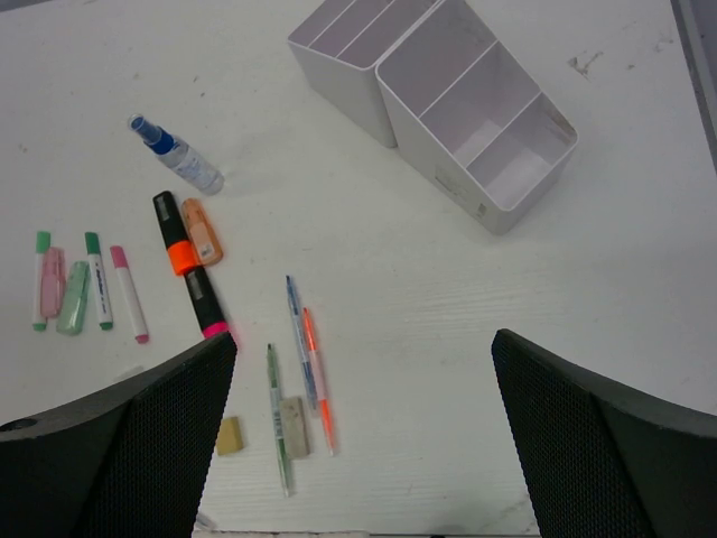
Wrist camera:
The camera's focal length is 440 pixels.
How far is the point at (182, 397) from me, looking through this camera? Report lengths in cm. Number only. 10.8
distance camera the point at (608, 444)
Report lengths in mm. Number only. 79
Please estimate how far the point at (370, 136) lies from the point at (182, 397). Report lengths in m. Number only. 0.422
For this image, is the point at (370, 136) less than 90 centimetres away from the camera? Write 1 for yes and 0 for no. 1
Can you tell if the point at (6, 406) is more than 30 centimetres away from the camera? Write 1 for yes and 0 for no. 1
